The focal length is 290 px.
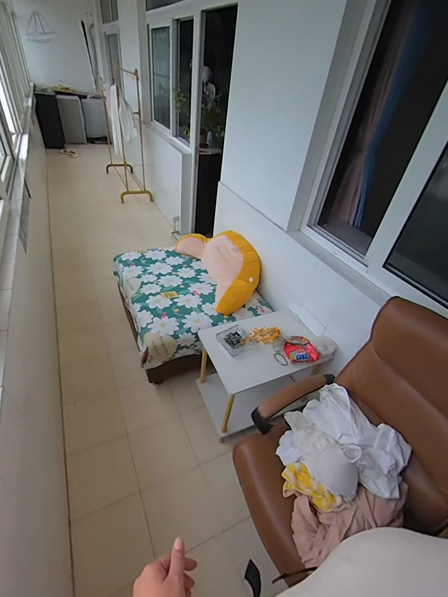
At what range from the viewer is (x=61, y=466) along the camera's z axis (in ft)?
4.24

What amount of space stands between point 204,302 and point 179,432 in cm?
71.4

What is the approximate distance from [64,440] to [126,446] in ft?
1.01

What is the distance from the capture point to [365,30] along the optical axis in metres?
1.30

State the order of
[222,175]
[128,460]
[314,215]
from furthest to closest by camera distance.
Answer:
[222,175]
[314,215]
[128,460]

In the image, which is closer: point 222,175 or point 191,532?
point 191,532

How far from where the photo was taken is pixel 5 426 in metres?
0.62

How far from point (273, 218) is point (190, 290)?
64.9 centimetres

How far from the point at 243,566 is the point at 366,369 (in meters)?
0.91

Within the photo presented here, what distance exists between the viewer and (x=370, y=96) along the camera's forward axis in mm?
1431

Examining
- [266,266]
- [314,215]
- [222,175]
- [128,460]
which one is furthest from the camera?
[222,175]

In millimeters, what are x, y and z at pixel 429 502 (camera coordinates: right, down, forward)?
(664, 661, 931)

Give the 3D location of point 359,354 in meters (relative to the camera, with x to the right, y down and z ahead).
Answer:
(0.518, 0.215, 1.103)

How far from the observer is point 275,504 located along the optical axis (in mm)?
978

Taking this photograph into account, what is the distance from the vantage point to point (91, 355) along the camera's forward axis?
178.2cm

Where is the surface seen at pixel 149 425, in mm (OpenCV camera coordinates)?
(-392, 666, 1506)

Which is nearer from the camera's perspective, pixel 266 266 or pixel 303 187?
pixel 303 187

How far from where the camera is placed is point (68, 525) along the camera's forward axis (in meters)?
1.14

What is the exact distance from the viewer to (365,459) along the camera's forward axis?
3.084 ft

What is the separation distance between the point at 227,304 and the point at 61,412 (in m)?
1.04

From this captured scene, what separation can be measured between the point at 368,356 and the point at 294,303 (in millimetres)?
579

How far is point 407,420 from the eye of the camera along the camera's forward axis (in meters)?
0.99

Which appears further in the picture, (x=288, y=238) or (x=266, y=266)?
(x=266, y=266)
